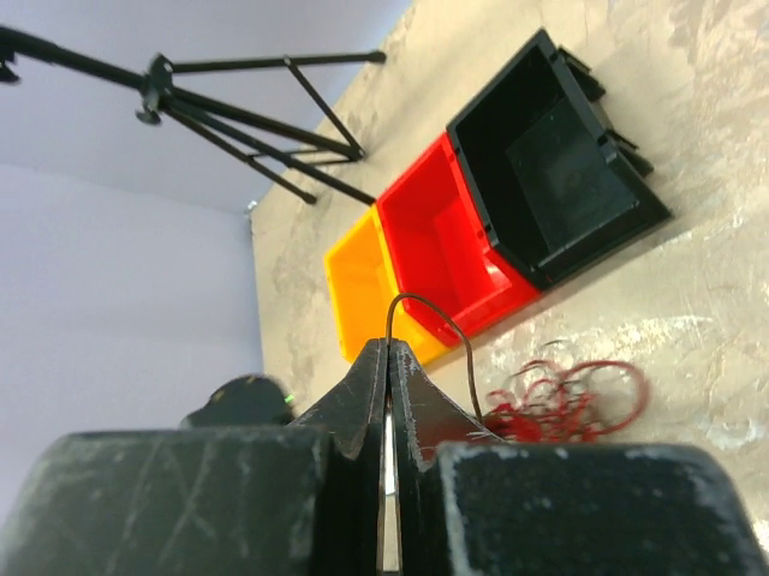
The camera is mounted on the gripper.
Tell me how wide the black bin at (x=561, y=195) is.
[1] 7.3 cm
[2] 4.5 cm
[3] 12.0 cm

3

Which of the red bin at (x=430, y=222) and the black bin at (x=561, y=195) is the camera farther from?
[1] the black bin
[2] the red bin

2

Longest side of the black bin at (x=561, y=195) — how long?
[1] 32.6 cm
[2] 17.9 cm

2

